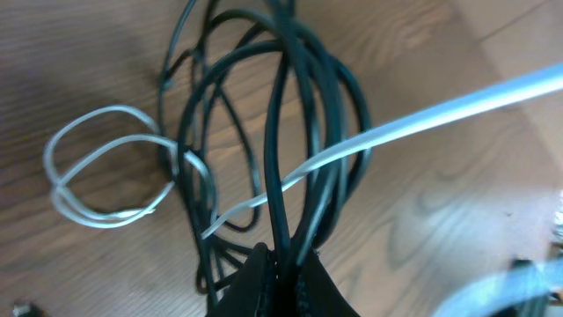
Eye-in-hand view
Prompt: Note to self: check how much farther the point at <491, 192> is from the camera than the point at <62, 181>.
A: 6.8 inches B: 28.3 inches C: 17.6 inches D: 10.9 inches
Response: D: 10.9 inches

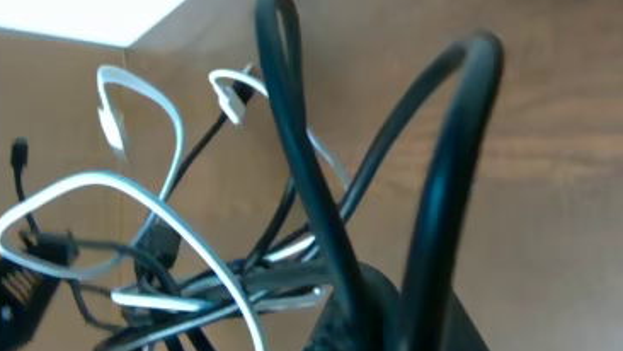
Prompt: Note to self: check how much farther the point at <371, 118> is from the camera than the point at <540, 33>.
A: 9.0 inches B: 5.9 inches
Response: B: 5.9 inches

